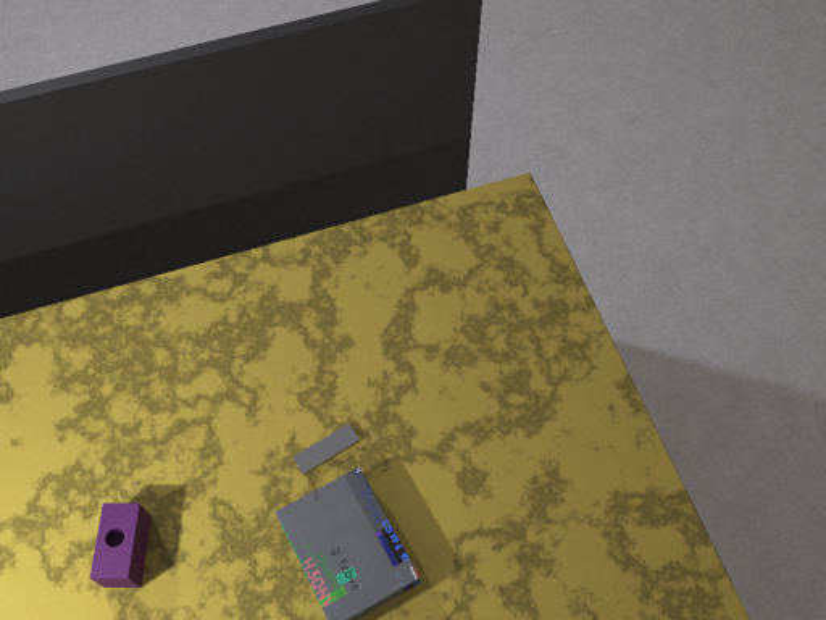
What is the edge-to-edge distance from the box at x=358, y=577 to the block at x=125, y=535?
approximately 14 centimetres
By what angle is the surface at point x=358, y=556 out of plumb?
approximately 90°
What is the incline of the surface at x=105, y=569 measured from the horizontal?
approximately 2°
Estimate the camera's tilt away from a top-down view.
approximately 28°
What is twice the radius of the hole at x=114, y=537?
approximately 2 centimetres
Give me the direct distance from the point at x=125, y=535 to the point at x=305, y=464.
approximately 20 centimetres
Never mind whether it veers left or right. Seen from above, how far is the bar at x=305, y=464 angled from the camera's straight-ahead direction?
approximately 57°
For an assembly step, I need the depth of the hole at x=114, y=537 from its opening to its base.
approximately 2 centimetres
